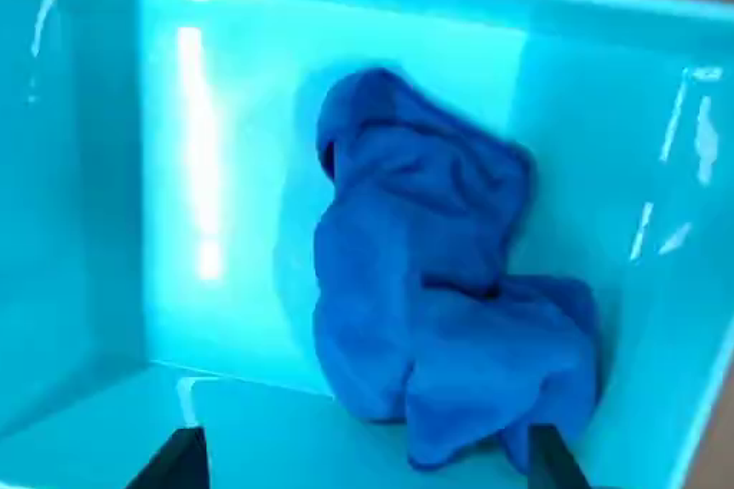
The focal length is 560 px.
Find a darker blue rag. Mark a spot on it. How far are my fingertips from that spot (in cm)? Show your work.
Where the fingertips would meet: at (372, 430), depth ≈ 15.6 cm
Darker blue rag: at (456, 347), depth ≈ 23.8 cm
Ahead = object depth − fingertip depth = 23.8 − 15.6 = 8.2 cm
Right of the fingertips ≈ 3.1 cm
Down from the fingertips ≈ -0.7 cm
Total distance = √(ahead² + right² + down²) = √(8.2² + 3.1² + (-0.7)²) = 8.8 cm
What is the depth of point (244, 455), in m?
0.277
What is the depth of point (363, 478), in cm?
27.0
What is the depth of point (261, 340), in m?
0.325
